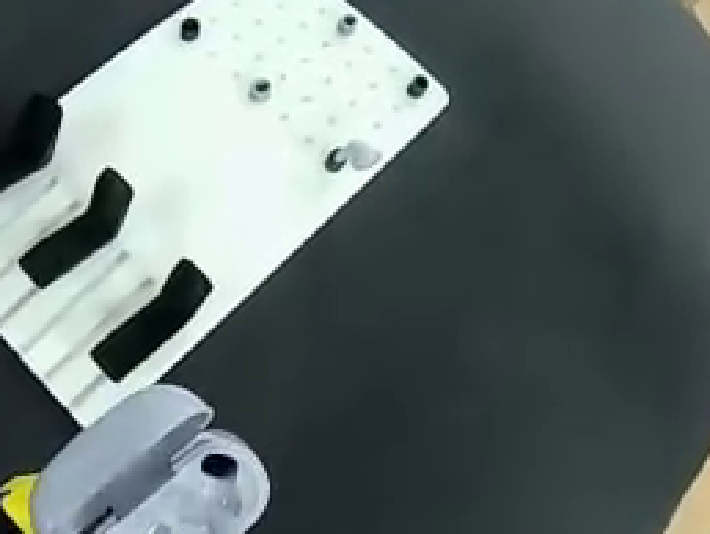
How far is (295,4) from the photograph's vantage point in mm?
354

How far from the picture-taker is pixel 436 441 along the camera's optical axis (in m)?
0.320

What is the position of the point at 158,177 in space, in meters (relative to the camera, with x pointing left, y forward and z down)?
(0.105, 0.301, -0.050)

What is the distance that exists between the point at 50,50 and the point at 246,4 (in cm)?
12.6

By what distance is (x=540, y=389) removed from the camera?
0.348 metres

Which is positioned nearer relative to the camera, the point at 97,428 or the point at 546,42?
the point at 97,428

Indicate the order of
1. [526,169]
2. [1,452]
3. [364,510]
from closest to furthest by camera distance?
[1,452], [364,510], [526,169]

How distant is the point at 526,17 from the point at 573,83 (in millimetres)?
63

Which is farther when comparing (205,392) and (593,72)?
(593,72)

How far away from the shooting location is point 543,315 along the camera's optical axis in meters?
0.359

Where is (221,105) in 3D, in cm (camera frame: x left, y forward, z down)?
(7.4, 32.2, -9.4)

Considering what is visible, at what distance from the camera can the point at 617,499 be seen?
0.350 m

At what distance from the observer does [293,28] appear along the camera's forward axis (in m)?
0.348

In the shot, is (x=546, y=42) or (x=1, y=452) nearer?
(x=1, y=452)

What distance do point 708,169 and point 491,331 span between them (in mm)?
294

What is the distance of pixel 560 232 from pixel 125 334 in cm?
28.0

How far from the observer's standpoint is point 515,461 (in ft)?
1.091

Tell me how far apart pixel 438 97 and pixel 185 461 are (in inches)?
12.27

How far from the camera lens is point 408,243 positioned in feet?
1.121

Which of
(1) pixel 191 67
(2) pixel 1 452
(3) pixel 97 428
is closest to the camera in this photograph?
(3) pixel 97 428

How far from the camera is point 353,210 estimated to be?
336mm

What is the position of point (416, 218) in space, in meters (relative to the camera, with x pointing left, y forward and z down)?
(-0.037, 0.347, -0.029)

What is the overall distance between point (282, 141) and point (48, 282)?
0.151 m
